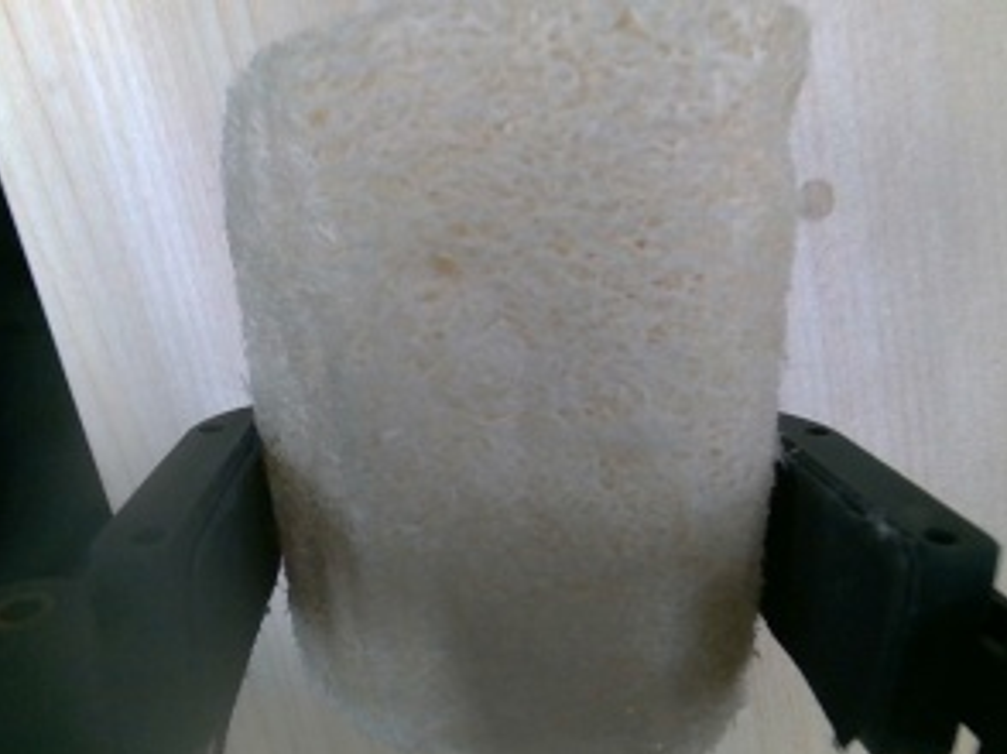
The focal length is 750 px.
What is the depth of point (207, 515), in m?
0.076
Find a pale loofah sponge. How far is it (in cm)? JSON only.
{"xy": [512, 375], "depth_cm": 6.7}
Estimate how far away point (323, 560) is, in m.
0.081
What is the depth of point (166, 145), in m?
0.144
